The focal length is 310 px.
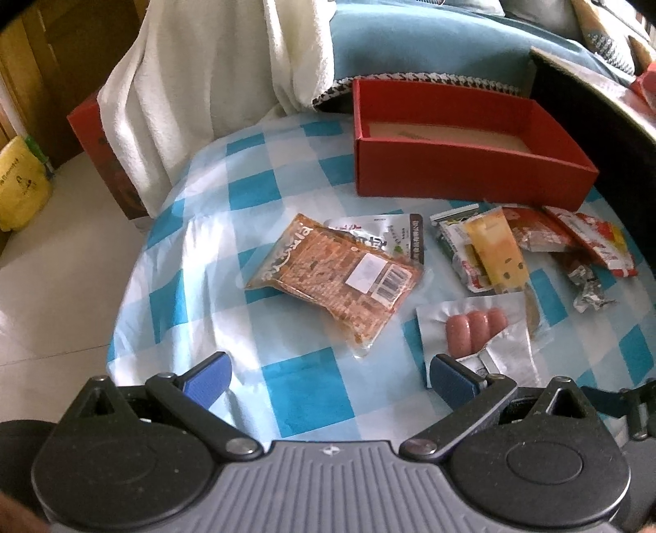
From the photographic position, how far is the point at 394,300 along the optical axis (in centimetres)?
21.6

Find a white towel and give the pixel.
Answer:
[213, 82]

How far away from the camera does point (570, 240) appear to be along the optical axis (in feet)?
0.755

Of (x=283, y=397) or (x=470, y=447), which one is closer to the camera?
(x=470, y=447)

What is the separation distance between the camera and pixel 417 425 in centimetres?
19.1

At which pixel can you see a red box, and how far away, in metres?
[471, 176], 0.265 metres

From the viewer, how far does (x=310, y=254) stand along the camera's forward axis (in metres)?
0.235

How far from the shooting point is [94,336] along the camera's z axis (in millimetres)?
543

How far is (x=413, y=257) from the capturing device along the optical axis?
9.66 inches

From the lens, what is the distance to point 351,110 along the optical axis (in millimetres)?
402

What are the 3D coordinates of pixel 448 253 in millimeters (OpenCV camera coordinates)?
(103, -25, 251)

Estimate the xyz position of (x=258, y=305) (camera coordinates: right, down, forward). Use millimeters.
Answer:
(-58, 18, 241)

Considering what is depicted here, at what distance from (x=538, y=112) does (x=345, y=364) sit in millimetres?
435

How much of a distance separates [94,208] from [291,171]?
897 mm

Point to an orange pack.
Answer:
(336,279)

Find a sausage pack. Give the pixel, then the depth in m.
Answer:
[471, 328], 0.208 m

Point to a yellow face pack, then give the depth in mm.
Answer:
(497,254), 223 mm

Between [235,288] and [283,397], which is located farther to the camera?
[235,288]

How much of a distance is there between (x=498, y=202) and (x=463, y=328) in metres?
0.167

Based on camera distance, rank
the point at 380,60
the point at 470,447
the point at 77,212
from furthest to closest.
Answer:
the point at 77,212 → the point at 380,60 → the point at 470,447

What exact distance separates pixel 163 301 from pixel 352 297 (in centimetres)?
17.8

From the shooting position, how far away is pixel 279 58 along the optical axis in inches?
11.62

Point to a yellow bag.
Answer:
(20,184)
